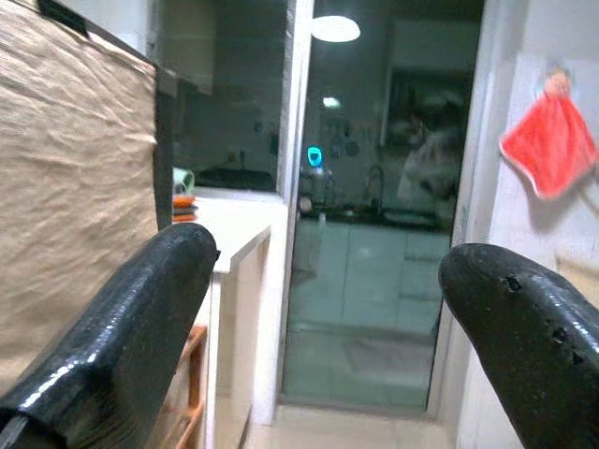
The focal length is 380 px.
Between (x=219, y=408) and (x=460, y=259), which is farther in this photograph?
(x=219, y=408)

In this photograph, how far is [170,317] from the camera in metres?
0.08

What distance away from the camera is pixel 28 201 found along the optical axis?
329 mm

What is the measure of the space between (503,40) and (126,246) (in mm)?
1098

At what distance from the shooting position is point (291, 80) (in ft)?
3.65

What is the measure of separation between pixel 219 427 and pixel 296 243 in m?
0.61

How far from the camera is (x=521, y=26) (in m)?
0.98

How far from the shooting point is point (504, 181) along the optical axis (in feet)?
3.39

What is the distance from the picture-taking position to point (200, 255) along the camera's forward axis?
94mm

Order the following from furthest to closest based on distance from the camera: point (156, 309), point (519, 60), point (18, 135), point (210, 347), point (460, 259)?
point (519, 60) → point (210, 347) → point (18, 135) → point (460, 259) → point (156, 309)

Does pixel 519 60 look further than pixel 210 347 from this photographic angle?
Yes

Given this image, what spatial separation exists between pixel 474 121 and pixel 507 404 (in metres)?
1.18

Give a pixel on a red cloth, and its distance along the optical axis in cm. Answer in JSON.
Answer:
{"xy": [550, 140], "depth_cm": 96.3}

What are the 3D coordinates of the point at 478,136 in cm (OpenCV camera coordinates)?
(53.8, -25.6, 110.3)

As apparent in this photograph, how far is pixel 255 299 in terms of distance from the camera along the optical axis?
1107 mm

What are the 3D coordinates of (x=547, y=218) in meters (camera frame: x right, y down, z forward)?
(0.693, -0.014, 1.032)

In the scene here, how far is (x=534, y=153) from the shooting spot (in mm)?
979

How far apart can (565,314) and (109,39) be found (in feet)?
1.61
